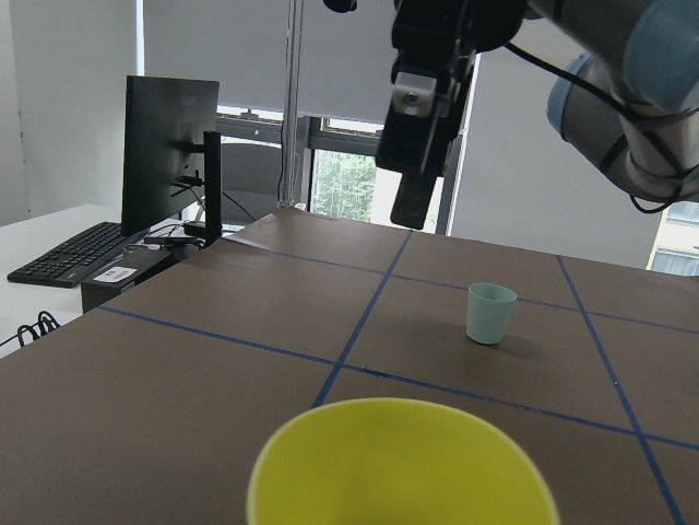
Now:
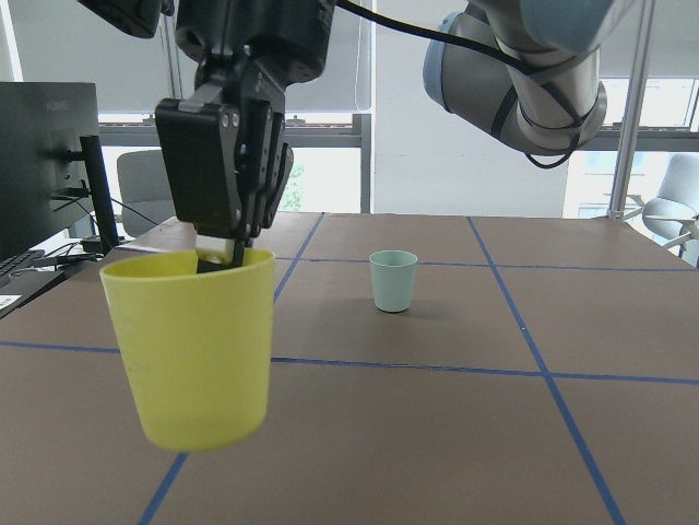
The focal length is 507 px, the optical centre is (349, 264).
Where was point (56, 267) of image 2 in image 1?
[161, 246]
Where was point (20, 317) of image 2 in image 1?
[139, 292]
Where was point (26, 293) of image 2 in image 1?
[141, 268]
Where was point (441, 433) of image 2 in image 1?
hidden
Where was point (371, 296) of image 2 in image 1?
[463, 325]
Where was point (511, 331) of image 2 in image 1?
[603, 384]
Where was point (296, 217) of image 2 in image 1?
[385, 231]
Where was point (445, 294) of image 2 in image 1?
[535, 334]
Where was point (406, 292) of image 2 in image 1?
[500, 327]
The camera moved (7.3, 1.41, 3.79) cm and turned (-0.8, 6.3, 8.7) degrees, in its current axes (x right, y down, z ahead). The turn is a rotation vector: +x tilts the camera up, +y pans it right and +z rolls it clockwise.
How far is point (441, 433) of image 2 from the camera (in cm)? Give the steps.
Same point in image 1: hidden, so can't triangulate
Estimated depth ~ 53.7 cm
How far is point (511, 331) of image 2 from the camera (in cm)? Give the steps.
Same point in image 1: (603, 384)
Lens distortion: small
Without the rotation = (603, 384) rotated by (0.8, -6.3, -8.7) degrees = (550, 337)
Shift in x = 550 - 511 = 39 px
Pixels from centre = 550 - 349 = 201 px
Depth = (focal length * move right - pixels from centre * move ahead) / shift = (507 * 7.3 - 201 * 3.79) / 39 = (3701.1 - 761.79) / 39 = 2939.31 / 39 = 75.4 cm
